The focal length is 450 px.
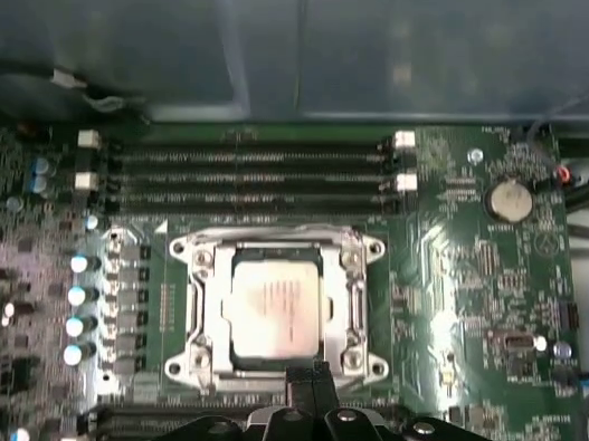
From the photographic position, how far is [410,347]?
0.209m

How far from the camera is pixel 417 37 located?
149mm

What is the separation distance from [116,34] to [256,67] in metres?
0.051

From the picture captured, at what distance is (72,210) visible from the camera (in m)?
0.213

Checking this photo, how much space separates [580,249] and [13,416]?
29.0 cm

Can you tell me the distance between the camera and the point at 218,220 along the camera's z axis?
8.41 inches

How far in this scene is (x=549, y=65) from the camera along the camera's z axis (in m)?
0.170

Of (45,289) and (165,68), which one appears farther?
(45,289)

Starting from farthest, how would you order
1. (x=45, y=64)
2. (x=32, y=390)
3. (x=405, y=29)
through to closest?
(x=32, y=390), (x=45, y=64), (x=405, y=29)

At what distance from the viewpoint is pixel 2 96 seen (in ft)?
0.599

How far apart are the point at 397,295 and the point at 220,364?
8.8cm

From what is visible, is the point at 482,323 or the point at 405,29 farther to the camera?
the point at 482,323

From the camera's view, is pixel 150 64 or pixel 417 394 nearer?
pixel 150 64

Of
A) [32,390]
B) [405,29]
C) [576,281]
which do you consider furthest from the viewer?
[576,281]

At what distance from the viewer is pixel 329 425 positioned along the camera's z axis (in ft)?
0.352

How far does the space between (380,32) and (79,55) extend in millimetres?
110

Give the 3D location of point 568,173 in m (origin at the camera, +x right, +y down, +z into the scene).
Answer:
(0.124, -0.021, 0.202)

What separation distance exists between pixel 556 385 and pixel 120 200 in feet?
0.734

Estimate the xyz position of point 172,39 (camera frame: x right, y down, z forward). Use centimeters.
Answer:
(-4.2, -6.3, 15.2)

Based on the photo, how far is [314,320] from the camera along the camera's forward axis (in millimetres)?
202

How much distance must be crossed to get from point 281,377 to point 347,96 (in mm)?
130

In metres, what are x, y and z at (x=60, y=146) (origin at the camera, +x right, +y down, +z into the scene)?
(-0.117, -0.037, 0.217)

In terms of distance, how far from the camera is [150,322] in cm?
20.6
